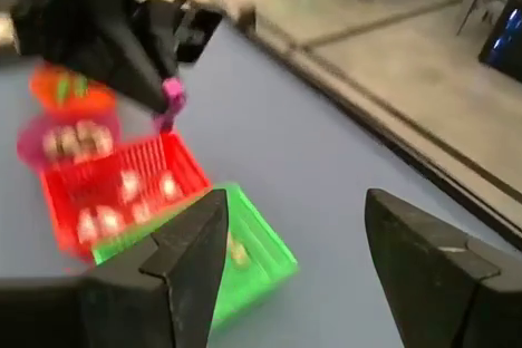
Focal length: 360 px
> What is the fingertip distance to the pink bowl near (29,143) (mm)? Tell me briefly.
Distance is 448 mm.
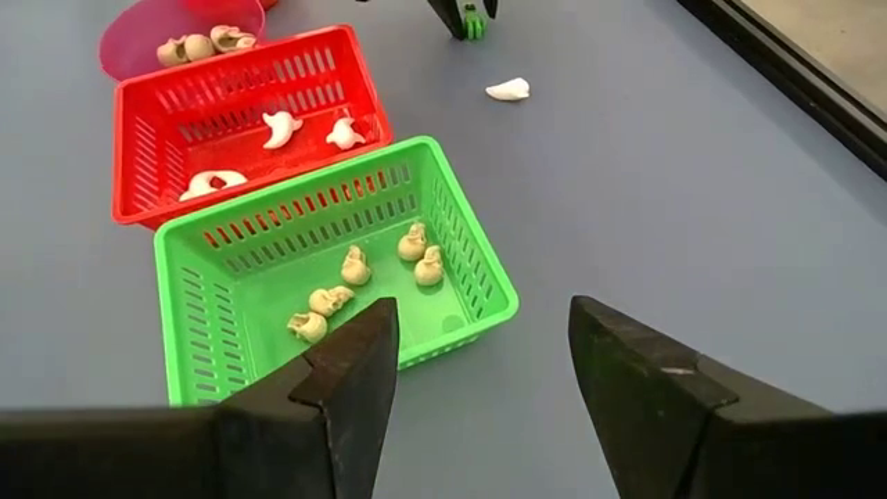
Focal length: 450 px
> What is the fingertip distance to the pink bowl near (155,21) (mm)? Tell me briefly.
Distance is 387 mm.
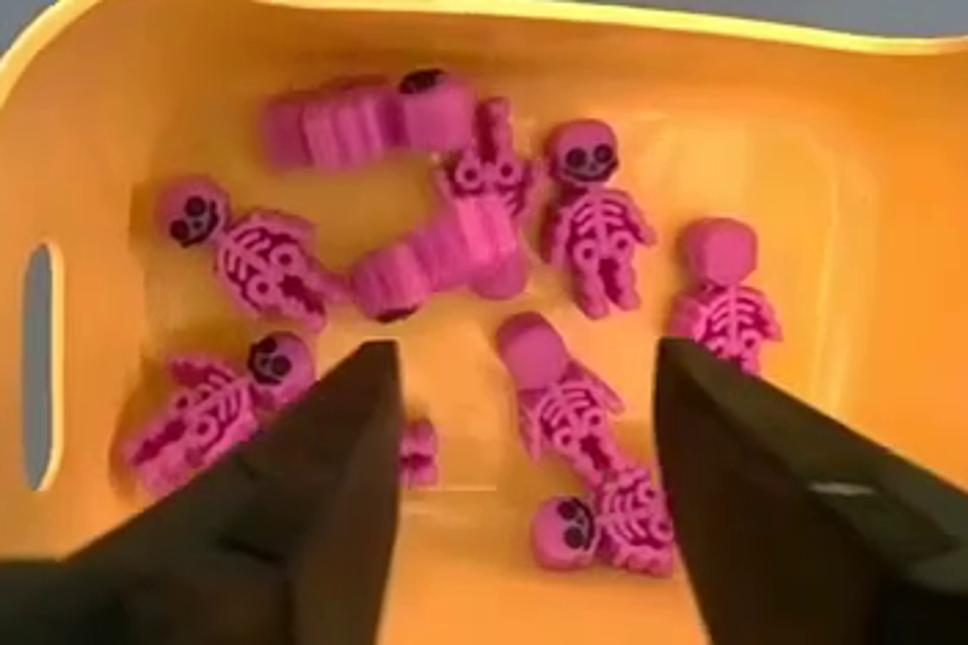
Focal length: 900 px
> What is the fingertip distance to the yellow tray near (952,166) (mm)? Tell me briefly.
Distance is 85 mm.
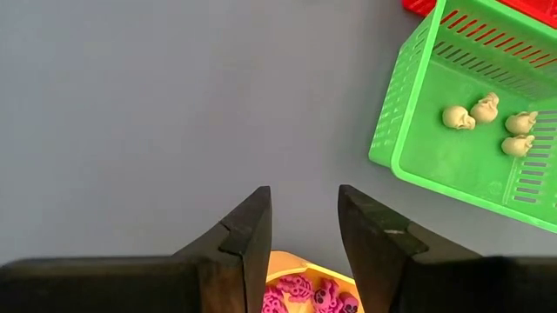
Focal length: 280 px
> What is the fingertip distance to the cream skull near (457,120) (mm)? Tell me briefly.
Distance is 157 mm.
